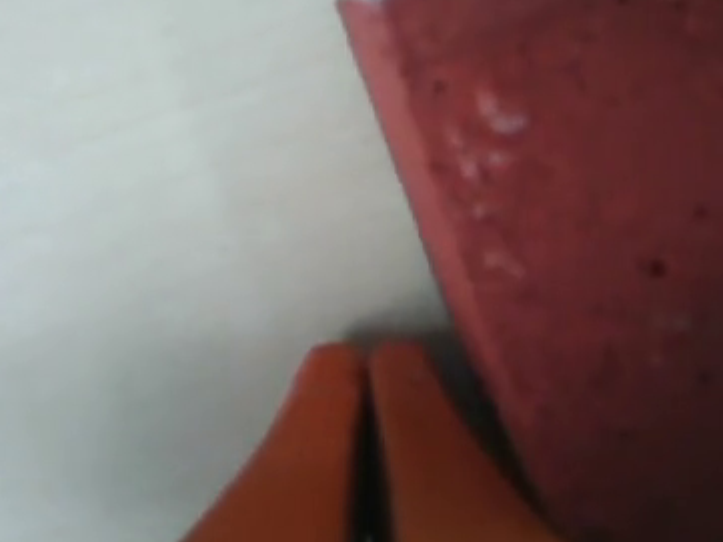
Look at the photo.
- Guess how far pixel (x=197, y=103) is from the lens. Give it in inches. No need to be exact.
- 5 inches
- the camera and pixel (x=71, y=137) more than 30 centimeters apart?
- nope
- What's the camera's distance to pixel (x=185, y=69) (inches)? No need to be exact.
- 5 inches
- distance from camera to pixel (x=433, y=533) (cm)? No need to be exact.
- 8 centimeters
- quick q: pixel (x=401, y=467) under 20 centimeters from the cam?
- yep
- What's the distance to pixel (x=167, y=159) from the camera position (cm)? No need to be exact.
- 12 centimeters
